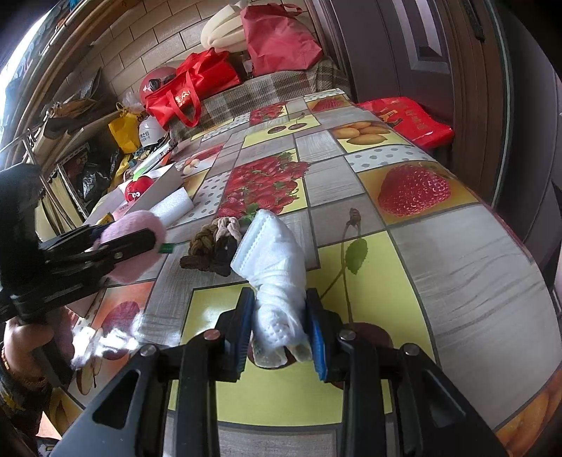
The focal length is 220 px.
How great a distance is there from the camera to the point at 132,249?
144 millimetres

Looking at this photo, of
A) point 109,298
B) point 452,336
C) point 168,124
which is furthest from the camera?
point 168,124

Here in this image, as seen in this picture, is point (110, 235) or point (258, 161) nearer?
point (110, 235)

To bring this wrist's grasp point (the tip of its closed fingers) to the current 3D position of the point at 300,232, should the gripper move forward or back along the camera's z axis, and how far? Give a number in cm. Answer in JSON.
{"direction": "forward", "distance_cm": 5.1}

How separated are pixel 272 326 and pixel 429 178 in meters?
0.196

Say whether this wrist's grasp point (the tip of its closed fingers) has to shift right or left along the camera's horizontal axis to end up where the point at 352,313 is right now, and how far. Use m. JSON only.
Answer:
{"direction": "right", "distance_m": 0.042}

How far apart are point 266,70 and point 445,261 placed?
0.840 meters

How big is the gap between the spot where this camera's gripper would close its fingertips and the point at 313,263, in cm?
3.8

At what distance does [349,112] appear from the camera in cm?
38.3

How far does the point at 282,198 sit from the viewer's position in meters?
0.225

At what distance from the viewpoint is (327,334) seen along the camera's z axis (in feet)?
0.250

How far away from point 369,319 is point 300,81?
0.774m

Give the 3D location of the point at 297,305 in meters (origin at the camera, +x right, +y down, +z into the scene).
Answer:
(0.008, 0.032, 0.098)

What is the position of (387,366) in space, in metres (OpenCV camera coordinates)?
(0.039, 0.046, 0.061)

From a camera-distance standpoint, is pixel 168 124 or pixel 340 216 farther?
pixel 168 124

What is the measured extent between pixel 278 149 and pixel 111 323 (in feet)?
1.115

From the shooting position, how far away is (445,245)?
119mm

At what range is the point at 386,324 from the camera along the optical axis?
0.339 ft

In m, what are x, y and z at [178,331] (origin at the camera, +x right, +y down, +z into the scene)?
(-0.077, 0.072, 0.143)

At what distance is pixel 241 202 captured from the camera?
0.810ft

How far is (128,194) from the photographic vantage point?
1.127 feet

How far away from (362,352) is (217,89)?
0.926 meters

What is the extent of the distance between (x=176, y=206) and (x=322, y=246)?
206mm

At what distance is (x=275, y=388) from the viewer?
0.098m

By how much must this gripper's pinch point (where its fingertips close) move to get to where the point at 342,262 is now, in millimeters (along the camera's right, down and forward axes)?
(43, -19, 15)

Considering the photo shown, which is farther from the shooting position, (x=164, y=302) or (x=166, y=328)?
(x=164, y=302)

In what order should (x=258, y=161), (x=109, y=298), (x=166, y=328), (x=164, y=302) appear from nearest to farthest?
(x=166, y=328) → (x=164, y=302) → (x=109, y=298) → (x=258, y=161)
